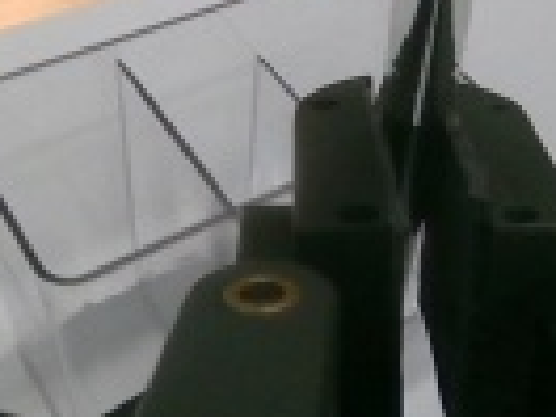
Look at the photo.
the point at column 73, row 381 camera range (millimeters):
210
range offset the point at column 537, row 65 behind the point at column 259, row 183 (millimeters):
93
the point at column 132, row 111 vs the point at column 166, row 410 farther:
point at column 132, row 111
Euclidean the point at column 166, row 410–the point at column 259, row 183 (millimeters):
231
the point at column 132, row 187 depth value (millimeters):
265
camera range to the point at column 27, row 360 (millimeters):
275
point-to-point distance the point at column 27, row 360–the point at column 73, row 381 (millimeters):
71
